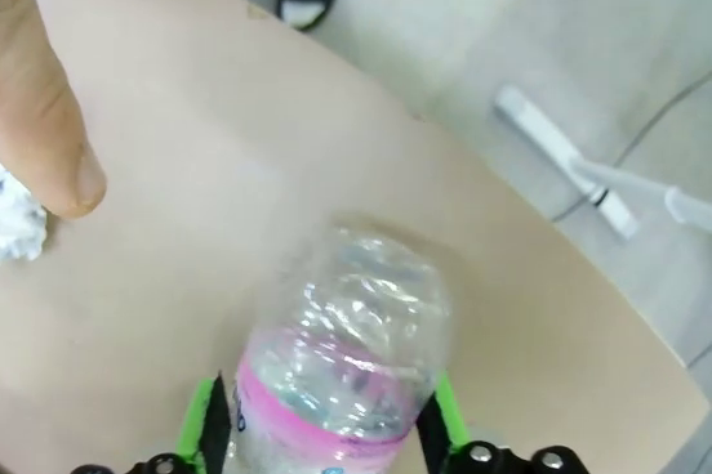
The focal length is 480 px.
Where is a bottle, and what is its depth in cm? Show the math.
Location: (343, 363)
Endpoints: (240, 363), (403, 439)
Size in pixels = √((403 − 240)² + (439 − 363)²) = 180 px
Real size ≈ 5.1 cm
Distance = focal length × real size / size in pixels = 480 × 5.1 / 180 = 13.6 cm
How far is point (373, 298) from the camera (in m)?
0.129
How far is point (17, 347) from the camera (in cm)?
18.4
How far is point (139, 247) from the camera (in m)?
0.161
